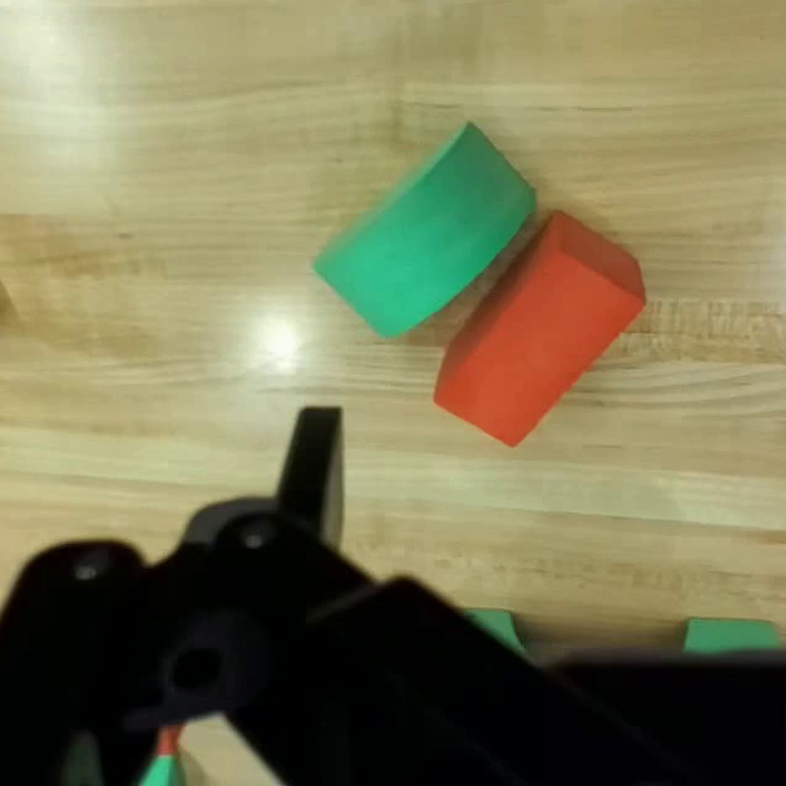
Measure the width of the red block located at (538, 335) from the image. Around 0.044 metres
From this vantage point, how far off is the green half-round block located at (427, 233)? Around 0.298 metres
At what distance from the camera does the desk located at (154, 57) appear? Around 0.322 metres
